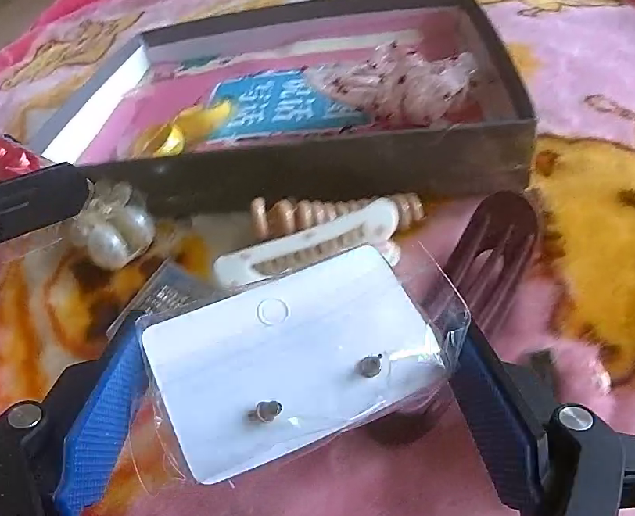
The straight-line distance between the surface at <493, 62> and the surface at <272, 327> is 23.9 centimetres.
Between the surface at <587, 282> and the surface at <493, 62>, the one more in the foreground is the surface at <587, 282>.
The surface at <272, 327> lies at roughly 11.0 centimetres from the camera.
A straight line from the surface at <567, 62> to the surface at <587, 282> would be 20.8 centimetres long.
As the crow flies, the surface at <396, 463> to the surface at <58, 470> is 11.7 centimetres.
The image puts the surface at <58, 470> at a depth of 6.4 centimetres.
The camera's distance to the surface at <317, 476> comes out to 15.5 centimetres.
